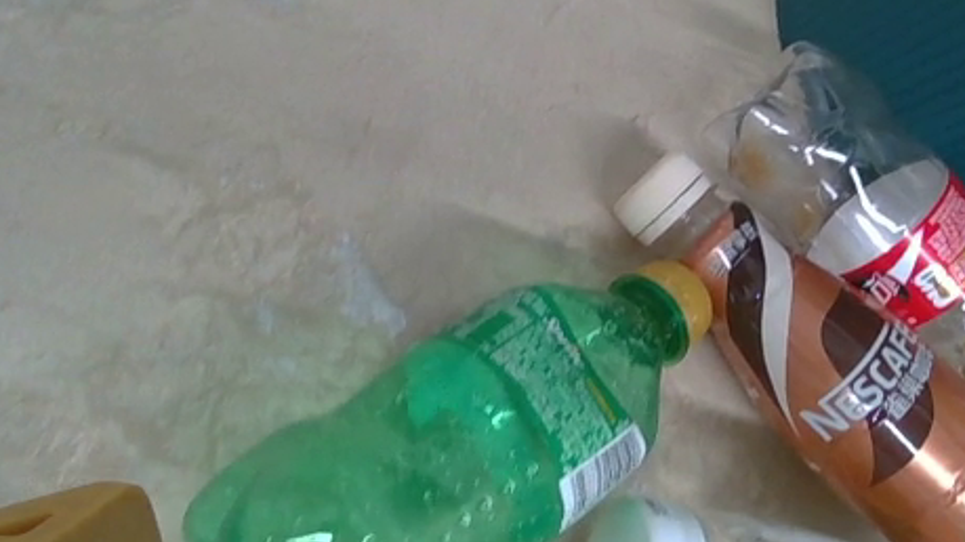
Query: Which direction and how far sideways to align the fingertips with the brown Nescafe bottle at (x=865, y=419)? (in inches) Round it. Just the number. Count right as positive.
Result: 4
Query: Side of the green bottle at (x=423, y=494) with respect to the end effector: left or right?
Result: left
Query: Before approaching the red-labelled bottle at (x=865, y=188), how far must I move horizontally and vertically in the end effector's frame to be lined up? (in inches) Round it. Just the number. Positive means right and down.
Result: (4, 2)
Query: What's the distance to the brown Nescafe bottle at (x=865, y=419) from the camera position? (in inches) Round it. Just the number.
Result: 10
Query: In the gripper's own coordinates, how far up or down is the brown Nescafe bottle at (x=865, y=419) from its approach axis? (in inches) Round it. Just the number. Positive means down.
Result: 4
